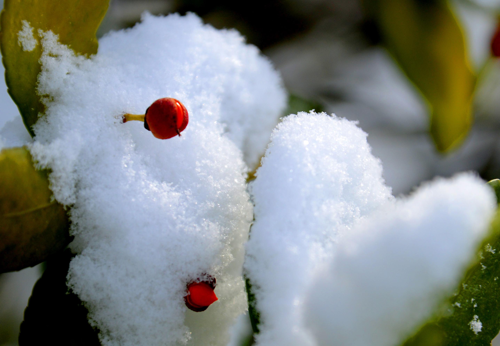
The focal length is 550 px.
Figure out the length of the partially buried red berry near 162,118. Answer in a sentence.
It's 1.2 centimeters long.

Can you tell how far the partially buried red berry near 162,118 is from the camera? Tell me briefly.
About 9.9 centimeters from the camera.

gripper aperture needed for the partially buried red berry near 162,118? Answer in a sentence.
I'd put it at 0.7 centimeters.

